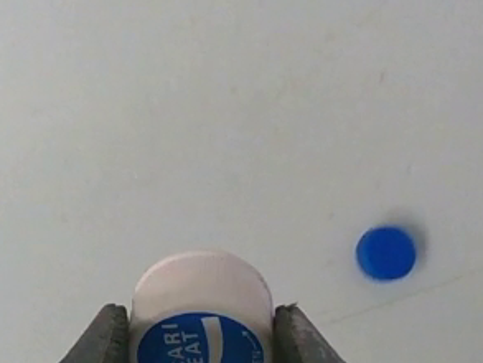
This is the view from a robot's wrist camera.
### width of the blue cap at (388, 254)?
About 32 mm

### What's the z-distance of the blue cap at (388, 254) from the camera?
About 379 mm

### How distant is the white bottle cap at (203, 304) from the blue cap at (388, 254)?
About 272 mm

